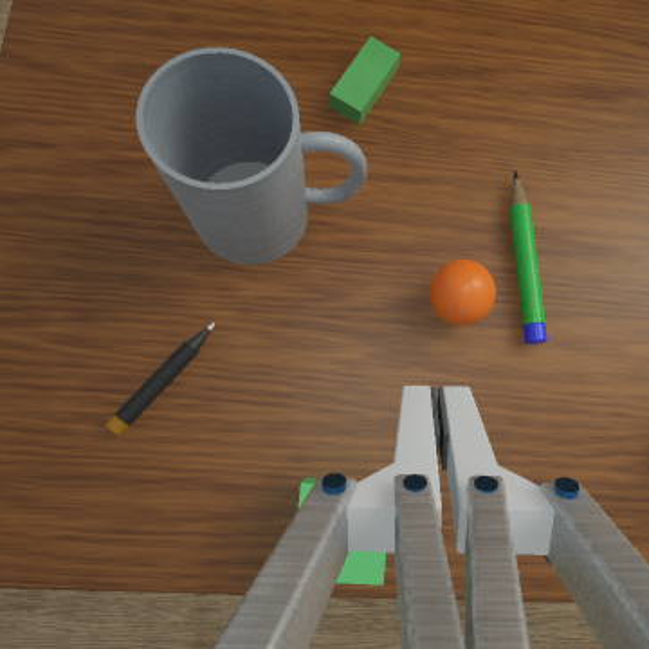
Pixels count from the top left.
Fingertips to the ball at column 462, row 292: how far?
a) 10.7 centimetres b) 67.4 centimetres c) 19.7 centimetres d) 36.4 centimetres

c

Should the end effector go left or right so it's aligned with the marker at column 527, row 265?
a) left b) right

b

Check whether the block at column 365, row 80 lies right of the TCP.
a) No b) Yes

a

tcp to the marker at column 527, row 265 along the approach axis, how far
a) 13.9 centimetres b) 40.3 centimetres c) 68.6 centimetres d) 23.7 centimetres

d

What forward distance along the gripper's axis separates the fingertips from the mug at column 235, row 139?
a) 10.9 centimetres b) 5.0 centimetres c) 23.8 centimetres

c

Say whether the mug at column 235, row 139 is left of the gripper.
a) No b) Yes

b

